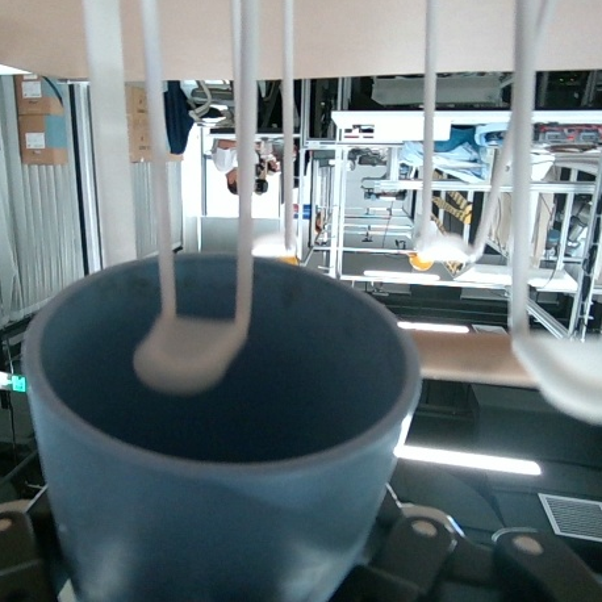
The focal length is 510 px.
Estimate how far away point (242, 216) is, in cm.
12.7
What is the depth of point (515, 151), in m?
0.140
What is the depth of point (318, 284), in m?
0.128
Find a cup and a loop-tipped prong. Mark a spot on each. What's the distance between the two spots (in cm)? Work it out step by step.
Cup: at (225, 498), depth ≈ 8.1 cm
Loop-tipped prong: at (187, 354), depth ≈ 12.6 cm
Offset in the image plane ≈ 2.1 cm
Depth offset = 12.6 - 8.1 = 4.5 cm
Straight-line distance = sqrt(offset in the image plane^2 + depth offset^2) = sqrt(2.1^2 + 4.5^2) = 5.0 cm
